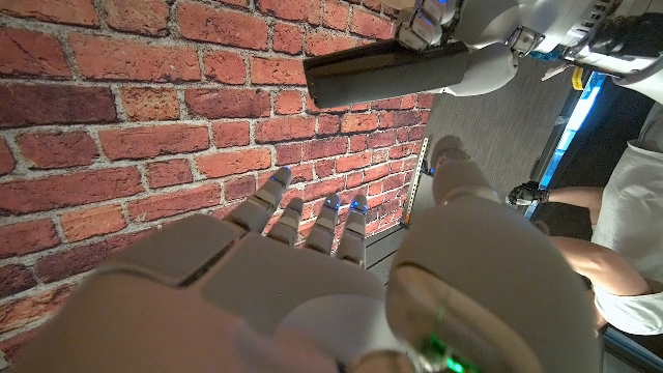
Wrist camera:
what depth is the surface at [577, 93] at 139.9 cm.
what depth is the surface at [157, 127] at 46.5 cm.
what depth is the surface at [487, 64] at 22.7 cm.
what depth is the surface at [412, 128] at 105.3 cm.
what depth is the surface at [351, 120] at 79.6 cm.
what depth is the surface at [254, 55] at 53.0 cm.
